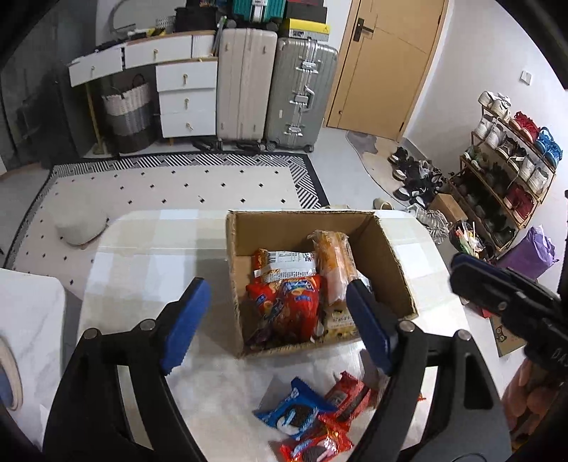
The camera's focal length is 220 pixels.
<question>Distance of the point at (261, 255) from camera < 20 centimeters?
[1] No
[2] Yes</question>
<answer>[1] No</answer>
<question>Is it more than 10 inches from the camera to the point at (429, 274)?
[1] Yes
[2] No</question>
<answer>[1] Yes</answer>
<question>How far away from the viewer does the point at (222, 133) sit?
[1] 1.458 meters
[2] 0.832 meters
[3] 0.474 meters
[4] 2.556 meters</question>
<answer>[1] 1.458 meters</answer>
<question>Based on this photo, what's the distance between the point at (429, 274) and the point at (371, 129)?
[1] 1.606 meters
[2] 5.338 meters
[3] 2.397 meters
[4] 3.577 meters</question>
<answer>[3] 2.397 meters</answer>
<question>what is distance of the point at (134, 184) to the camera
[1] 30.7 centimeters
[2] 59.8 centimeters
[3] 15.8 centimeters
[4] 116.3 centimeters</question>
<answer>[4] 116.3 centimeters</answer>
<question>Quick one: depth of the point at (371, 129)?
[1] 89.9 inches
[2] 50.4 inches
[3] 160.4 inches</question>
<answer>[1] 89.9 inches</answer>
